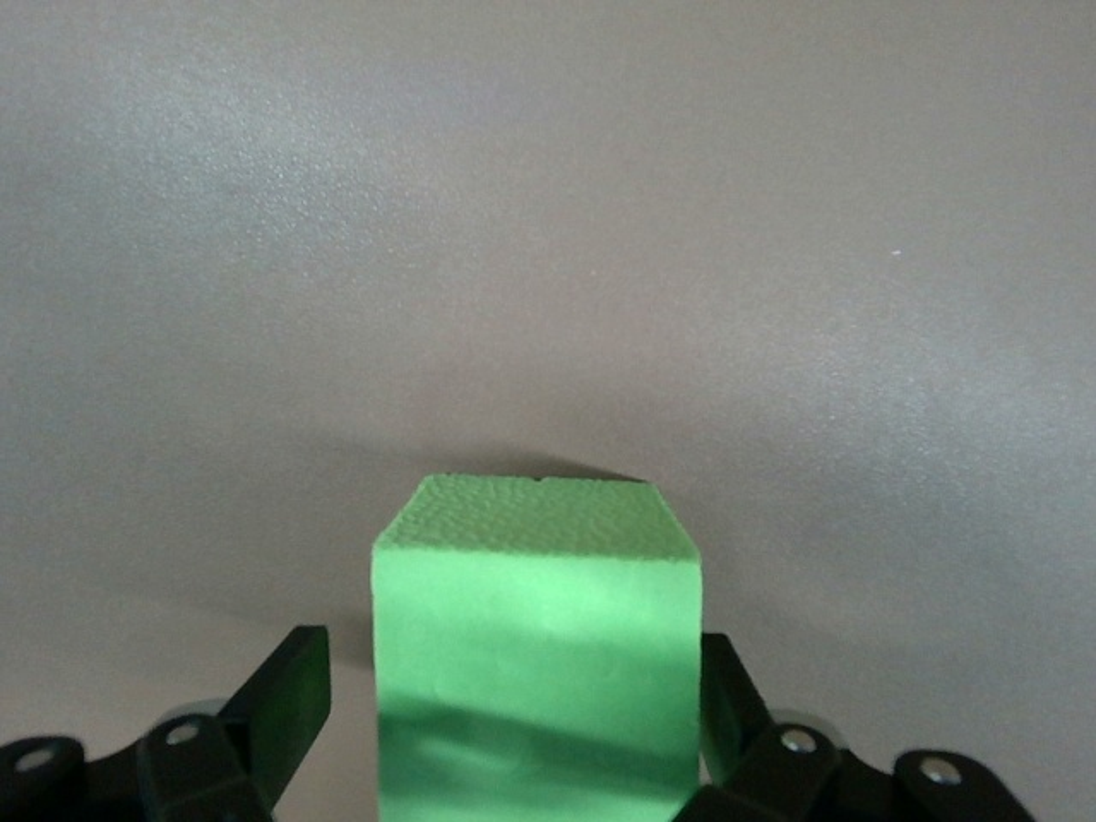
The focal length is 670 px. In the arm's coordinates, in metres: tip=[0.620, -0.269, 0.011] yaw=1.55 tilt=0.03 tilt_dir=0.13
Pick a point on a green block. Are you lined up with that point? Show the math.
Green block: pixel (538, 600)
Where the gripper would land: (511, 669)
Gap right in the picture ≈ 0.008 m
Gap up in the picture ≈ 0.035 m
Picture right, in the arm's axes = (cos(yaw), sin(yaw)) = (cos(1.55), sin(1.55)) = (0.021, 1.000)
Picture up, in the arm's axes = (-sin(yaw), cos(yaw)) = (-1.000, 0.021)
Move = gap right * picture right + gap up * picture up = 0.008 * (0.021, 1.000) + 0.035 * (-1.000, 0.021) = (-0.035, 0.009) m
Target = tip + move = (0.620, -0.269) + (-0.035, 0.009) = (0.585, -0.260) m
Length of the move = sqrt((-0.035)^2 + 0.009^2) = 0.036 m
Lined up (within 0.02 m)? 0.036 >= 0.02, so no
